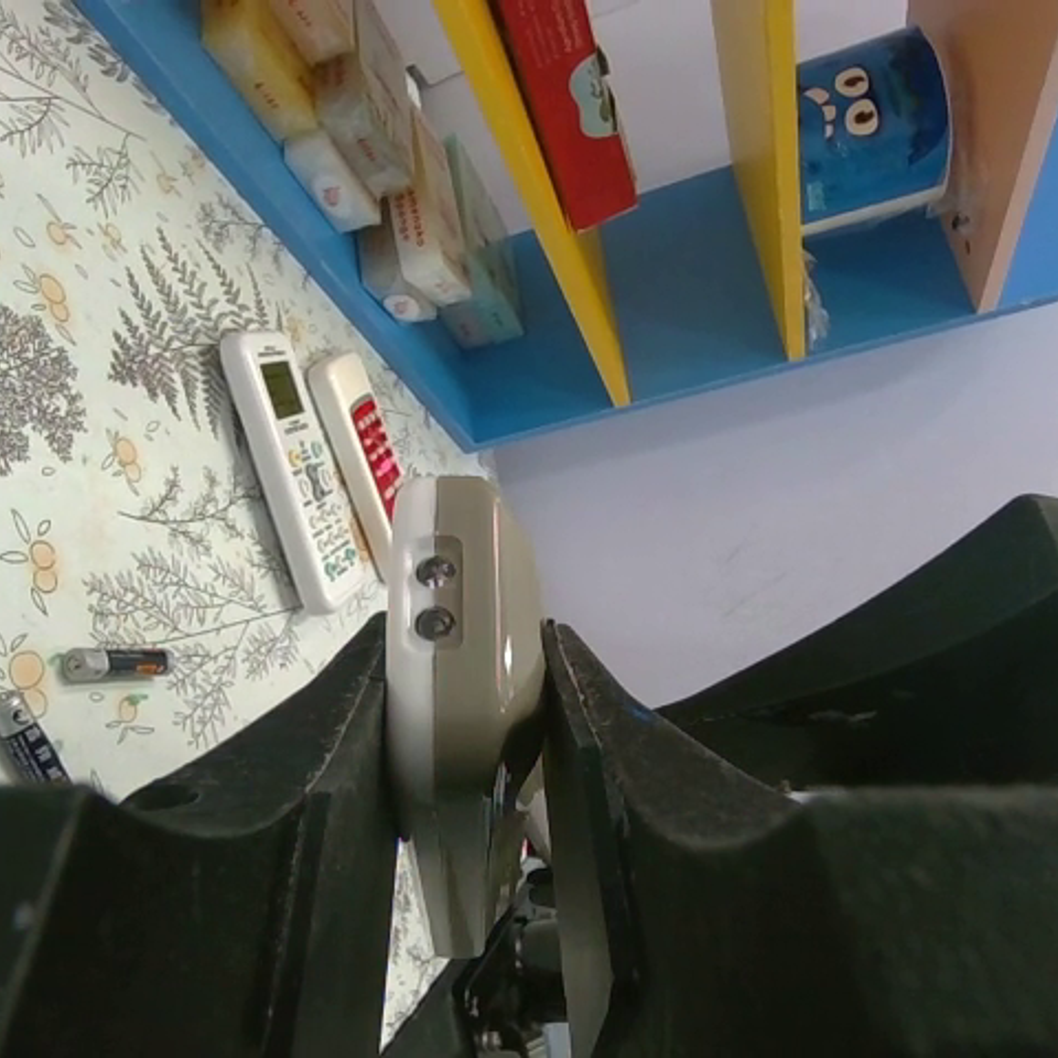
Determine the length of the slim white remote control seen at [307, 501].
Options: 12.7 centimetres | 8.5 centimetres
12.7 centimetres
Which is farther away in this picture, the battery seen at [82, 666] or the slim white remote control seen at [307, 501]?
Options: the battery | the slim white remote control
the slim white remote control
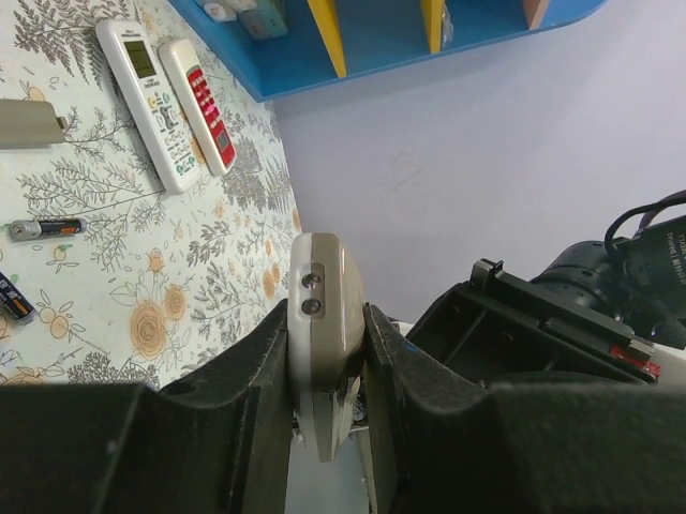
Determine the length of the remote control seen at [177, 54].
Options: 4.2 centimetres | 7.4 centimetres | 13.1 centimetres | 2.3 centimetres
13.1 centimetres
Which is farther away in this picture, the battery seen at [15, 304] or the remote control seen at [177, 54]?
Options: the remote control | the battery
the remote control
